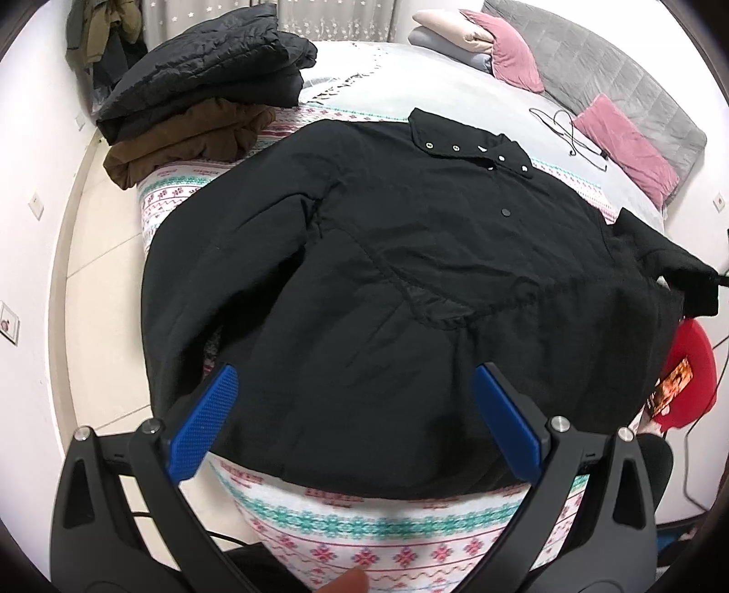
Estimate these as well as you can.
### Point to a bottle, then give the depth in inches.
Not visible.

### What depth does the camera see the black coat at (387, 283) at?
Approximately 7.3 in.

### How far does the point at (149, 328) sit from the point at (356, 309)?
Approximately 6.3 in.

